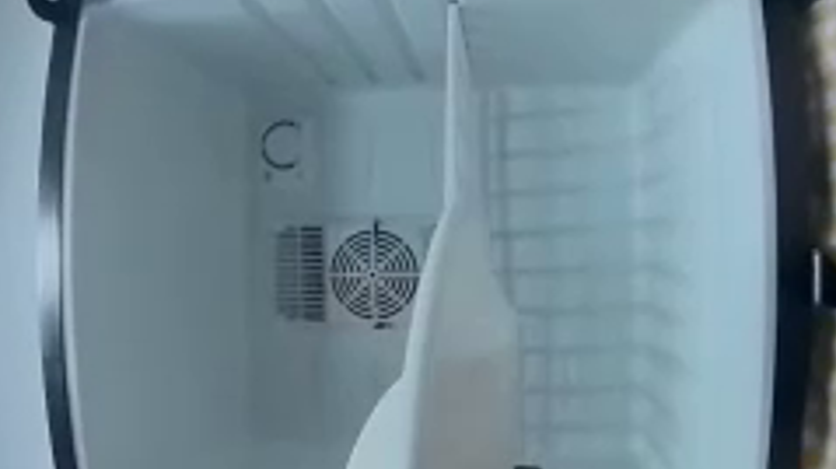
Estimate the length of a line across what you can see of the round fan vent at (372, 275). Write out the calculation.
Real size ≈ 8.4 cm
Endpoints: (341, 307), (406, 242)
Apparent size = √((406 − 341)² + (307 − 242)²) = 92 px
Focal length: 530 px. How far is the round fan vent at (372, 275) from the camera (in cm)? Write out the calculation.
Depth = focal length × real size ÷ apparent size = 530 × 8.4 ÷ 92 = 48.4 cm
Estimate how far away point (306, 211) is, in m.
0.48
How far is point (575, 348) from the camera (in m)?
0.47
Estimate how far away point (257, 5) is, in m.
0.30
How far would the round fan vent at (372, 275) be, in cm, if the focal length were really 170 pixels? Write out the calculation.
Depth = focal length × real size ÷ apparent size = 170 × 8.4 ÷ 92 = 15.5 cm
